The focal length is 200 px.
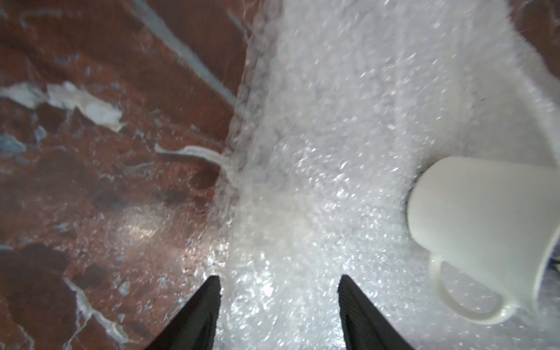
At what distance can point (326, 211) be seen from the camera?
0.152 metres

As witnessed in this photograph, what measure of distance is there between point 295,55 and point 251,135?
0.182ft

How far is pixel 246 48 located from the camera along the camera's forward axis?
11.6 cm

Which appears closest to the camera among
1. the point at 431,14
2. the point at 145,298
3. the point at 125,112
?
the point at 125,112

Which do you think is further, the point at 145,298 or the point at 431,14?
the point at 431,14

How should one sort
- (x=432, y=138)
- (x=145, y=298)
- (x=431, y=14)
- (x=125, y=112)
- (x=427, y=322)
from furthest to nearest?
(x=427, y=322)
(x=432, y=138)
(x=431, y=14)
(x=145, y=298)
(x=125, y=112)

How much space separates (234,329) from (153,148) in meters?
0.133

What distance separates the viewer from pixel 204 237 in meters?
0.129

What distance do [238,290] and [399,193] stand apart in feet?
0.501

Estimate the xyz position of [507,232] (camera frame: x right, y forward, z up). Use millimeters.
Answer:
(136, 116, -32)

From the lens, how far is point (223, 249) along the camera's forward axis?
0.134 metres

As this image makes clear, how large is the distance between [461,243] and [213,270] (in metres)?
0.174

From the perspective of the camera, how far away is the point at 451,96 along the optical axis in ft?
0.563

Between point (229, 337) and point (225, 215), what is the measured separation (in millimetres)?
90

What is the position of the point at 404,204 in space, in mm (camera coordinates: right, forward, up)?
(114, 176, -26)

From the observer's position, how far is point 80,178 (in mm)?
103

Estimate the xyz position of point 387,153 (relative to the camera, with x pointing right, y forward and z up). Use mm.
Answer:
(89, 160, 15)

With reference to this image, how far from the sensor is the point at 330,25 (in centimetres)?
12.8

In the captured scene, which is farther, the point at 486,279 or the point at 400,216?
the point at 400,216

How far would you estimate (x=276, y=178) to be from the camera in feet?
0.446

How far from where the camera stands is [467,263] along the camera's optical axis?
137 millimetres

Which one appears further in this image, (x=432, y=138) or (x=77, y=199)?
(x=432, y=138)

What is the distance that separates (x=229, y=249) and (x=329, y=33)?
5.95 inches
